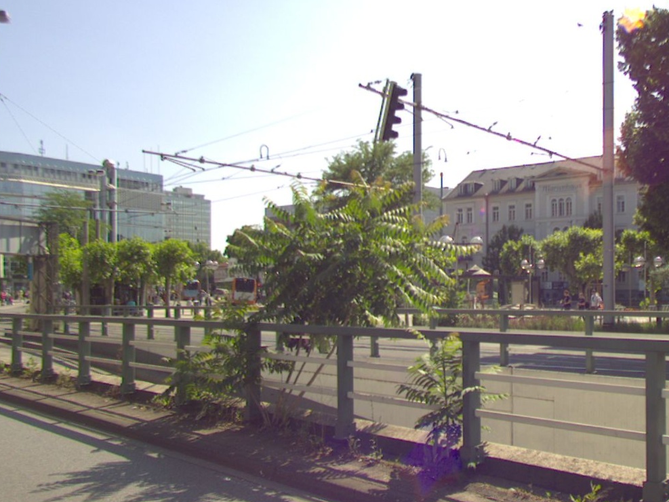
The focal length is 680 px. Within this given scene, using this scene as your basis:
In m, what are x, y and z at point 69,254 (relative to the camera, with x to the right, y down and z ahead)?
(-16.98, 0.25, 47.40)

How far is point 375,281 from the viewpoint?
22.7 ft

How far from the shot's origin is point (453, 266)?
7.11 m

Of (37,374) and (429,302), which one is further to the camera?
(37,374)

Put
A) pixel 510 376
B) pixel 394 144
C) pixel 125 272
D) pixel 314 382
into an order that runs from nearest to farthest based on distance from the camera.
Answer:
1. pixel 510 376
2. pixel 314 382
3. pixel 125 272
4. pixel 394 144

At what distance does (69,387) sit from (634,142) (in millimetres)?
18812

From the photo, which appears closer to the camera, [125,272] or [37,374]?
[37,374]

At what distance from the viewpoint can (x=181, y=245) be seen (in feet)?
155

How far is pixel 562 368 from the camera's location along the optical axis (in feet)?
29.9

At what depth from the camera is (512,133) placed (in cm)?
1677

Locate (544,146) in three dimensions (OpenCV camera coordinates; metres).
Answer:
(5.71, -2.76, 17.83)

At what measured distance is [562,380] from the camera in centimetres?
914

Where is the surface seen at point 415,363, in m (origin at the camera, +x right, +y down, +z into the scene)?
(1.38, 1.86, 11.36)

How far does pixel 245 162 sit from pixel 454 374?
13.3 metres

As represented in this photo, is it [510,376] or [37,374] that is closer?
[510,376]

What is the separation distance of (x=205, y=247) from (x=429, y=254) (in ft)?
146

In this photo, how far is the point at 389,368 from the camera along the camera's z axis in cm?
1186

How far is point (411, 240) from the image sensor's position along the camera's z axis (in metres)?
6.90

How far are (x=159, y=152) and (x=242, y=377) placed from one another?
26.7ft

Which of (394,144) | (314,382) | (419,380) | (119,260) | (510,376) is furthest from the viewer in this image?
(394,144)

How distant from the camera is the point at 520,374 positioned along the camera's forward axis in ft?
31.8

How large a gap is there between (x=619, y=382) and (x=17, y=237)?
2187 centimetres

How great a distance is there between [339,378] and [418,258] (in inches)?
262
